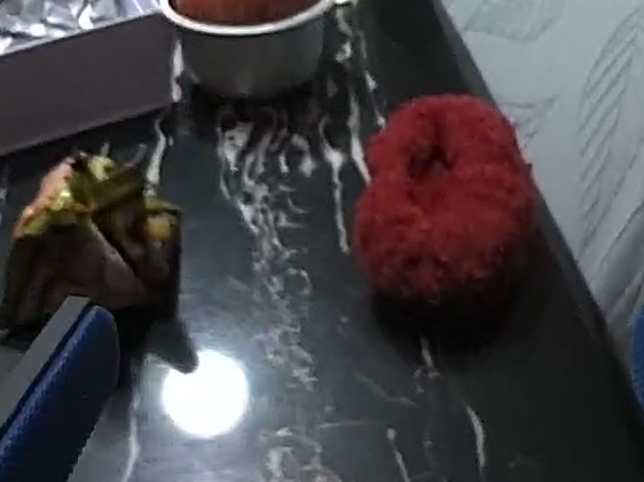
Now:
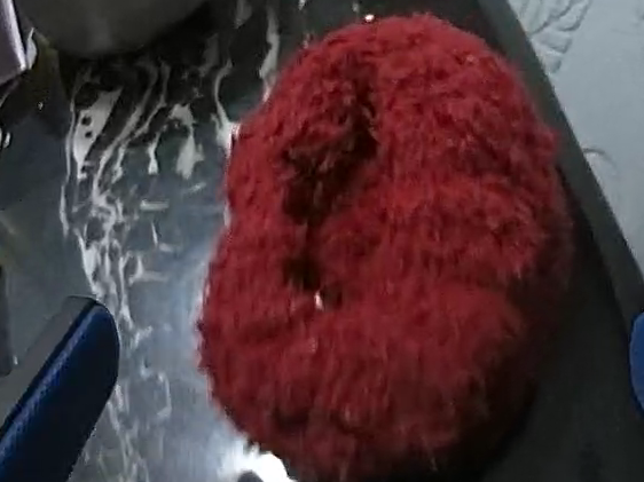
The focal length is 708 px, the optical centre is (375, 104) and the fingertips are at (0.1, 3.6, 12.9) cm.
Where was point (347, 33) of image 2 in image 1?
[426, 99]
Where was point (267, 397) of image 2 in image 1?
[402, 249]
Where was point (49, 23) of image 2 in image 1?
[208, 72]
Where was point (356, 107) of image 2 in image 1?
[438, 133]
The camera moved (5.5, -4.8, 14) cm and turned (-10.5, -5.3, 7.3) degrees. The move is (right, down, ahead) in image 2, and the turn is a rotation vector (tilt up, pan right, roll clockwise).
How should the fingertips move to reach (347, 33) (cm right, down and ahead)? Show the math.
Same point in image 1: (426, 99)
Lens distortion: small
Without the rotation = (426, 99) rotated by (10.5, 5.3, -7.3) degrees = (485, -44)
Disparity in x = 485 − 347 = 138 px
Pixels from centre = 485 − 375 = 110 px
Depth = (focal length × move right − pixels from centre × move ahead) ÷ disparity = (708 × 5.5 − 110 × 14) ÷ 138 = (3894 − 1540) ÷ 138 = 2354 ÷ 138 = 17.1 cm
Right of the camera = (x − centre x) × depth ÷ focal length = (347 − 375) × 17.1 ÷ 708 = -0.7 cm
Down from the camera = (y − centre y) × depth ÷ focal length = (33 − 104) × 17.1 ÷ 708 = -1.7 cm
Offset = (right, down, depth) − fingertips = (-0.7, -1.7, 17.1) − (0.1, 3.6, 12.9) = (-0.8, -5.3, 4.2) cm
If I closed now, would that point be between the fingertips? no
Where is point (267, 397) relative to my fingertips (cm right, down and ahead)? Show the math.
Same point in image 1: (402, 249)
Lens distortion: noticeable, but triangulation still works here
Without the rotation = (402, 249) rotated by (10.5, 5.3, -7.3) degrees = (477, 110)
Disparity in y = 110 − 397 = -287 px
Pixels from centre = 110 − 104 = 6 px
Depth = (focal length × move down − pixels from centre × move ahead) ÷ disparity = (708 × (-4.8) − 6 × 14) ÷ (-287) = (-3398.4 − 84) ÷ (-287) = -3482.4 ÷ (-287) = 12.1 cm
Right of the camera ≈ -2.0 cm
Down from the camera ≈ 5.4 cm
Offset = (right, down, depth) − fingertips = (-2.0, 5.4, 12.1) − (0.1, 3.6, 12.9) = (-2.1, 1.8, -0.8) cm
If I closed now, would that point be between the fingertips? maybe
